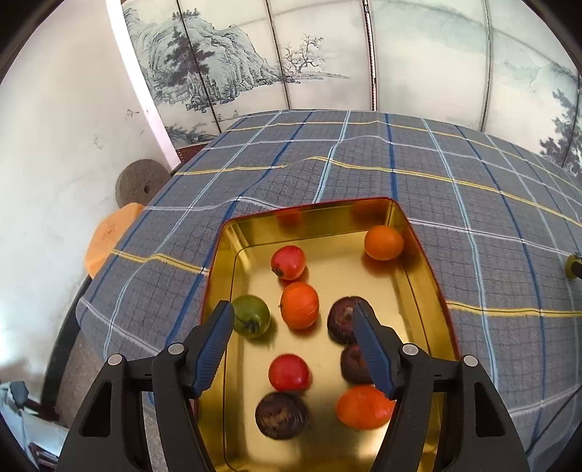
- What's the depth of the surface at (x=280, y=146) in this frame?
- 41.5 centimeters
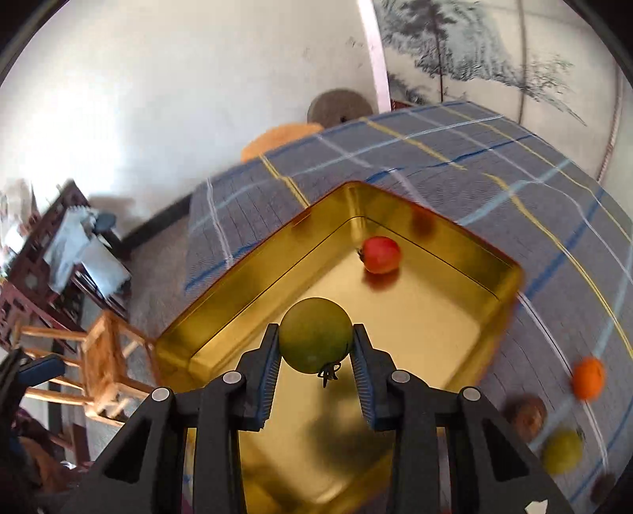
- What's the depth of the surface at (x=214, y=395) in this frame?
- 6.4 centimeters
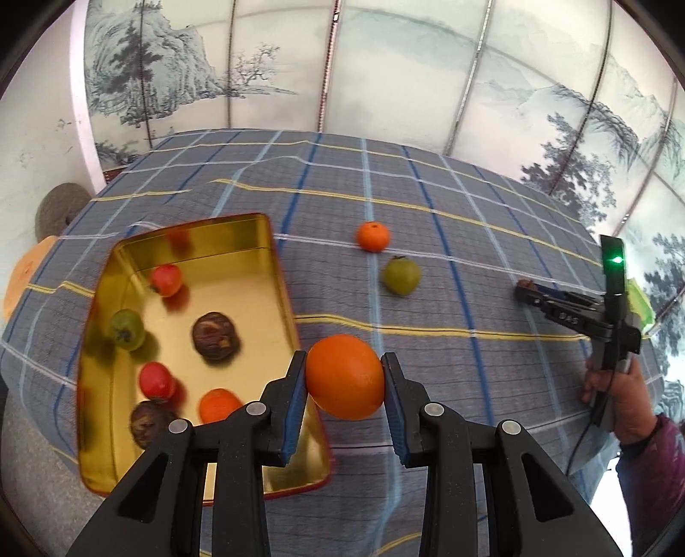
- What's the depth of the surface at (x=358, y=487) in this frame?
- 13.8 centimeters
